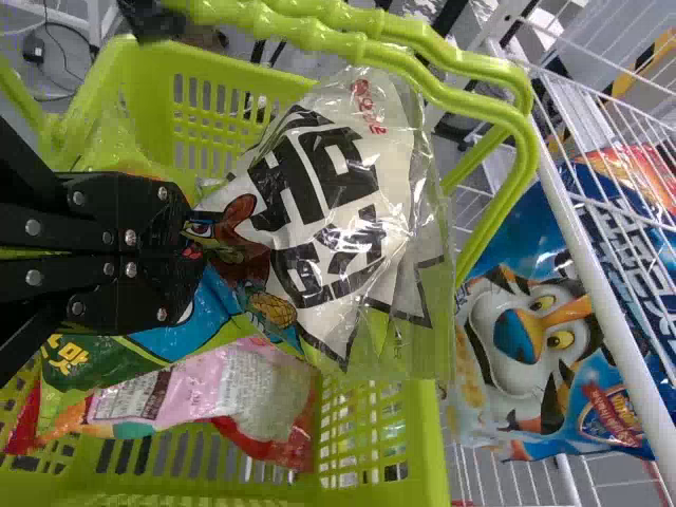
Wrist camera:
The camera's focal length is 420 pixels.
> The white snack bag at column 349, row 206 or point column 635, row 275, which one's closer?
white snack bag at column 349, row 206
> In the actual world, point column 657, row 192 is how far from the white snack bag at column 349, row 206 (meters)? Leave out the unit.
0.369
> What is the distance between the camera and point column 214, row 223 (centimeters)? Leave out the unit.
16.4
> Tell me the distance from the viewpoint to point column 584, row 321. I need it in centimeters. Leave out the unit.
36.3
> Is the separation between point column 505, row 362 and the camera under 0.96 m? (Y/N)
Y
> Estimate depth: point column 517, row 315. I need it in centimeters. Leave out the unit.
40.7
